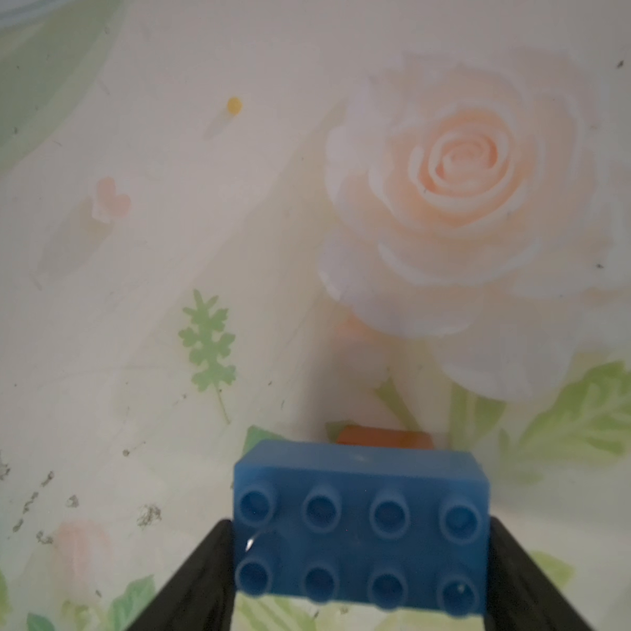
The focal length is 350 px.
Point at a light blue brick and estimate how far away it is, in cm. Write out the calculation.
Position in the image: (360, 524)
Edge pixels: (233, 519), (488, 535)
Apparent size = sqrt((488 - 233)^2 + (535 - 519)^2) = 256 px
Real size: about 6.0 cm
Depth = focal length * real size / apparent size = 350 * 6.0 / 256 = 8.2 cm
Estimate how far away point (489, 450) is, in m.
0.125
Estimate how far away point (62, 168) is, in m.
0.142
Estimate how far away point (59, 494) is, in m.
0.145
